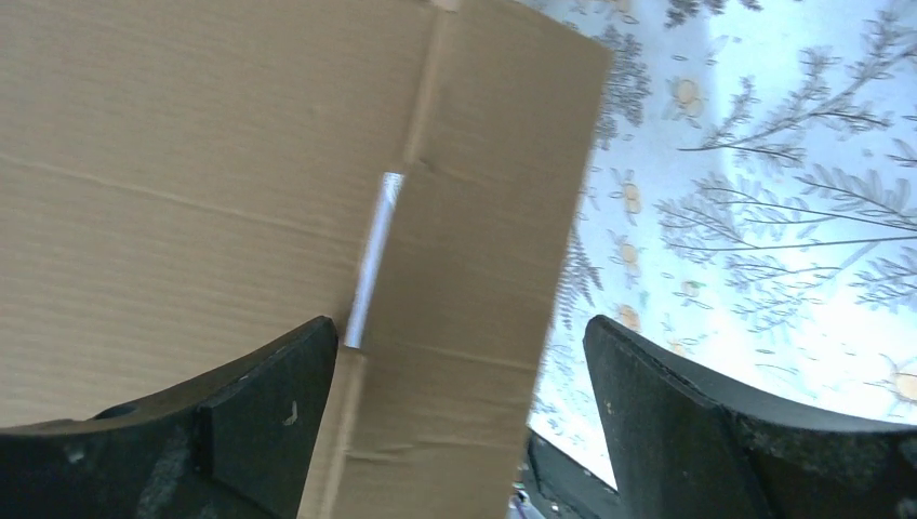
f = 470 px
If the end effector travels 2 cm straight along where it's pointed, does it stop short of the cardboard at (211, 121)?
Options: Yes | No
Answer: Yes
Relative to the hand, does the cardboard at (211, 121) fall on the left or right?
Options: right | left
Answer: left
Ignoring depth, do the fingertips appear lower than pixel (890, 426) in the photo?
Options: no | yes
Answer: no
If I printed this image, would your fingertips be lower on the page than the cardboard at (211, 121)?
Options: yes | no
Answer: yes
